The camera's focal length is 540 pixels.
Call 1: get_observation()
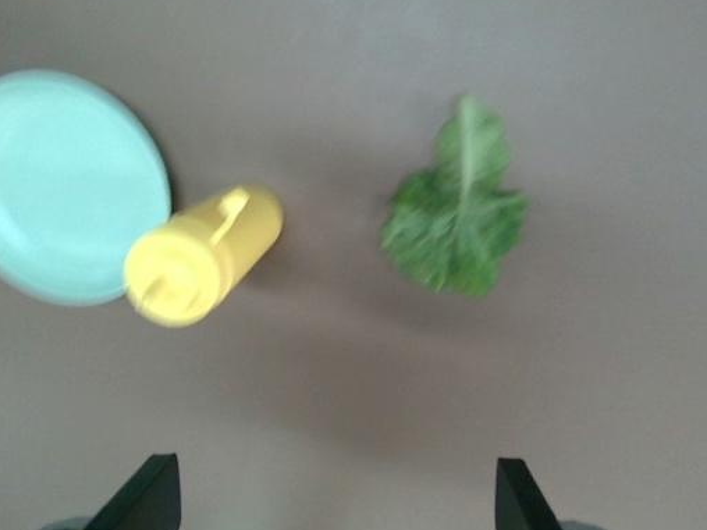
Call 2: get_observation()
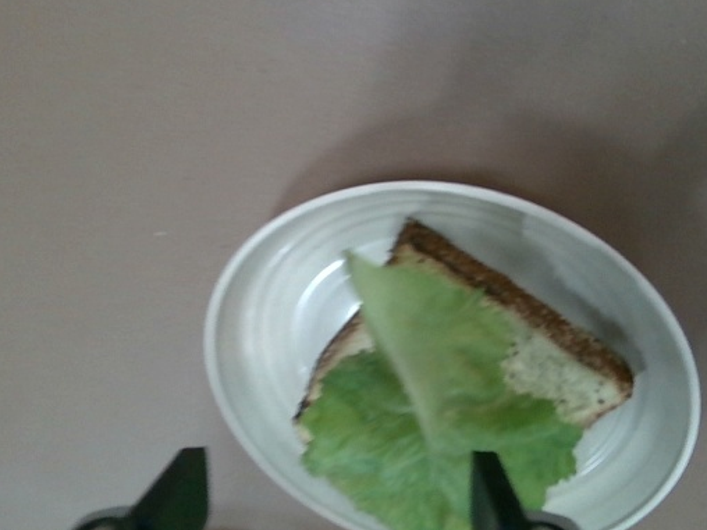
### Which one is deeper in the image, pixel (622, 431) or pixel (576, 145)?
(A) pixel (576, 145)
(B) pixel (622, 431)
B

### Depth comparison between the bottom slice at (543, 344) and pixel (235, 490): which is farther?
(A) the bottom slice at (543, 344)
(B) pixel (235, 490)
B

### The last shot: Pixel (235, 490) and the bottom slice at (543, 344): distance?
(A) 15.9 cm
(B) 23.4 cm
B

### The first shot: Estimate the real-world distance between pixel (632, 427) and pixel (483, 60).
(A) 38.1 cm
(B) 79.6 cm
A

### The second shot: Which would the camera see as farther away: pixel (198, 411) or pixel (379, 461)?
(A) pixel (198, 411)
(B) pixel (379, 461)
A

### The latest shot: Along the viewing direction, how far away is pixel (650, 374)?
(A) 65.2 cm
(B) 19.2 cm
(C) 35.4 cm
B

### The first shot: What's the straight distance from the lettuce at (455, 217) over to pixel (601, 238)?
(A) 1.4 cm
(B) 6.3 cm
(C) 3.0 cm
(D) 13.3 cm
D

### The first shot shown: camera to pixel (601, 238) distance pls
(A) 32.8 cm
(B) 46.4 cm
B

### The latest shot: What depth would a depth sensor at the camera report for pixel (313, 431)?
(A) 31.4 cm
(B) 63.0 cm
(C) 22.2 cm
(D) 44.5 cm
C

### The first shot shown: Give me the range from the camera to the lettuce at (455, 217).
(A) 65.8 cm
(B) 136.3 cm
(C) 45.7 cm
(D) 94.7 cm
C

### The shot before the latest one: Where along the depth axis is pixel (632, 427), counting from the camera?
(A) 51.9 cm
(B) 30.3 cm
A

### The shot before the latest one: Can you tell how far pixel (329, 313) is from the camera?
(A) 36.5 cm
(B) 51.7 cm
B

